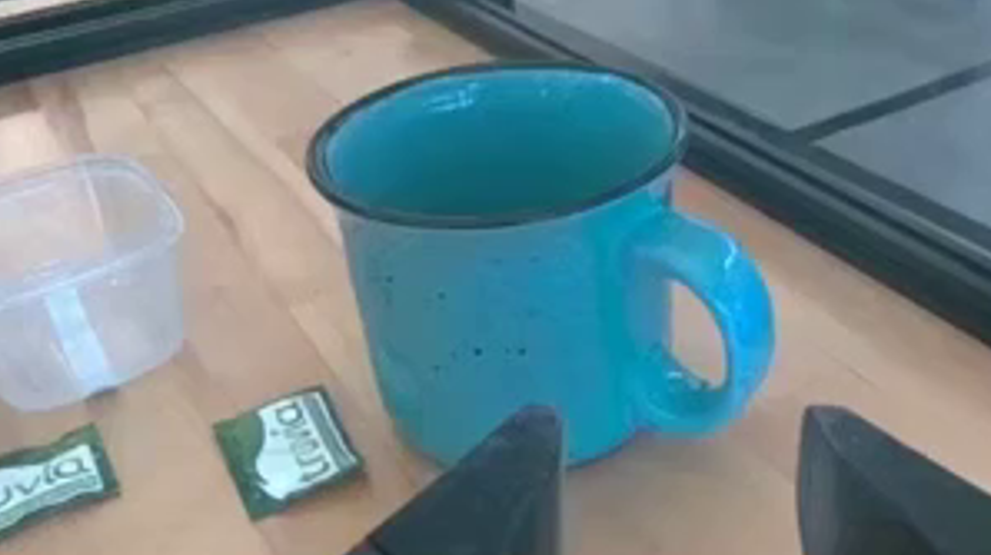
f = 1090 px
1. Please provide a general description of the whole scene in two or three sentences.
A blue-teal mug with a dark rim and a few dark speckles stands on a wooden surface, with its handle on the right. To its left are a clear plastic container and two green and white Truvia packets, one of which is partly out of view. Two dark gripper fingers extend into the photo from the bottom, and dark frame-like edges are visible in the background.
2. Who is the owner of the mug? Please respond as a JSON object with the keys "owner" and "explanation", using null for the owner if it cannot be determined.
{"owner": null, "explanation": "The photo does not show who owns the mug, so this cannot be determined."}
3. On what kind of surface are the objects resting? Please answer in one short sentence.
The objects are resting on a light brown wooden surface.
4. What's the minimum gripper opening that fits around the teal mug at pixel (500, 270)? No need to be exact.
Around 101 mm across.
